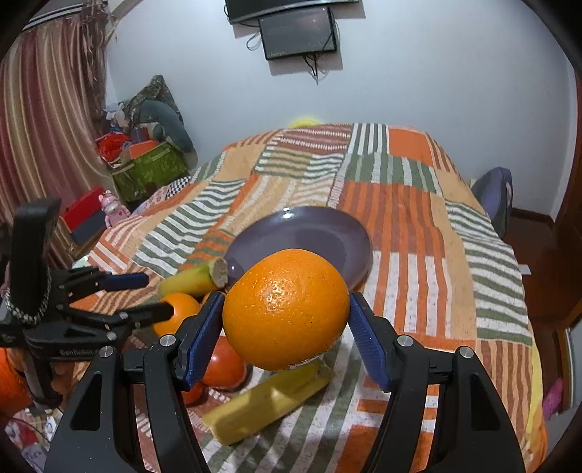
Looking through the camera, the spot at pixel column 277, row 281 is about 98 mm away.
The estimated depth of the spot at pixel column 226, row 119 from the camera is 1318 mm.
The depth at the spot at pixel column 324, row 116 is 1151 mm.
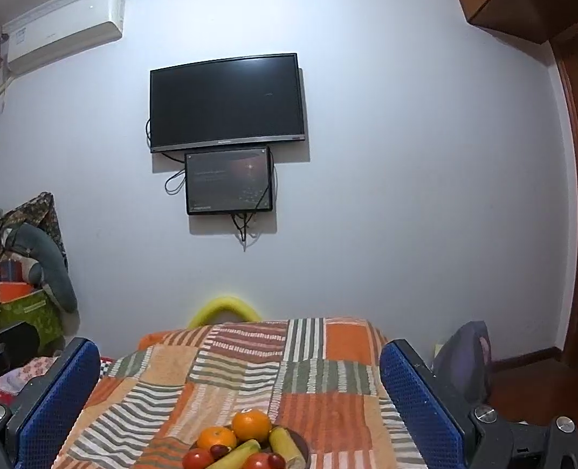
Looking through the camera, the patchwork-cloth table near column 345, row 438 is about 470 mm away.
The estimated depth of the spot at pixel column 380, row 245 from the camera is 1554 mm.
The depth at the backpack near column 464, row 357 is 1326 mm.
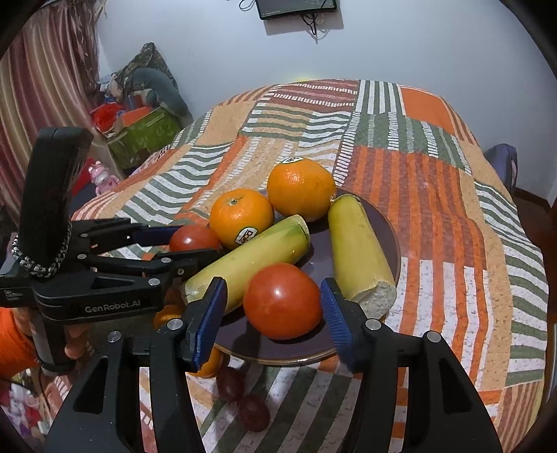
Looking through the camera, the green box near column 146, row 136 is about 1165 mm away.
The estimated depth of the dark plate near column 392, row 237 from the camera is 156 mm.
The depth at the spot at pixel column 313, row 346 is 120 mm.
